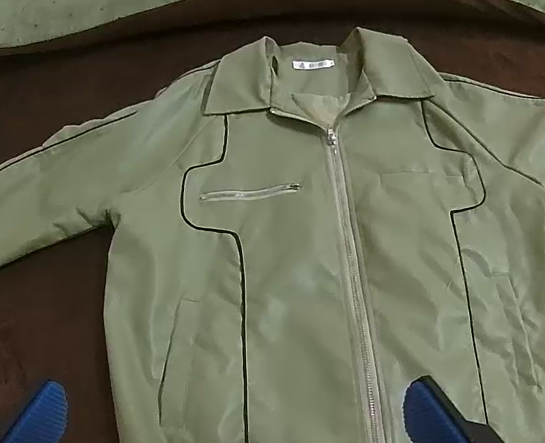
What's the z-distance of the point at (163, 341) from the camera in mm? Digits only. 399
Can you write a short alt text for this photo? A light green jacket with a collar lies spread out on a dark brown surface, with blue gripper tips at the bottom edge.
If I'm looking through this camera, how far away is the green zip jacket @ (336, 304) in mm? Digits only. 419
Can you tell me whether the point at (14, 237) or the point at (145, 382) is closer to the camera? point at (145, 382)
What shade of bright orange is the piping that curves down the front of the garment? The piping isn't orange; it is black.
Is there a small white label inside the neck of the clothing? Yes, there is.
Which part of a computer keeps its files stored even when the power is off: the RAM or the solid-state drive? The solid-state drive
